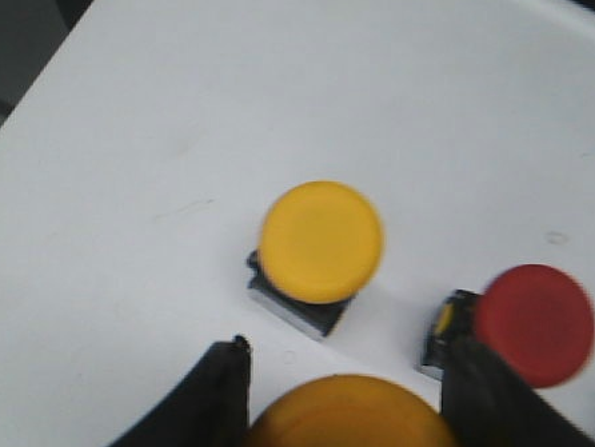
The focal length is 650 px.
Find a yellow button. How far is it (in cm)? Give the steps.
Pixel: (323, 232)
Endpoints: (259, 242), (382, 242)
Apparent span = 382 − 259 = 123 px
Physical span ≈ 3.7 cm
Distance from the camera = focal length × physical span ÷ apparent span = 650 × 3.7 ÷ 123 = 19.6 cm
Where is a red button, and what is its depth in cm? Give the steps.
Pixel: (532, 316)
Endpoints: (494, 281), (586, 361)
Apparent span = √((586 − 494)² + (361 − 281)²) = 122 px
Physical span ≈ 3.6 cm
Distance from the camera = focal length × physical span ÷ apparent span = 650 × 3.6 ÷ 122 = 19.2 cm
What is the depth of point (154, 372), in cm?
24.9
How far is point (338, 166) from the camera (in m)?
0.284
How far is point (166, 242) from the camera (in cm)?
26.4
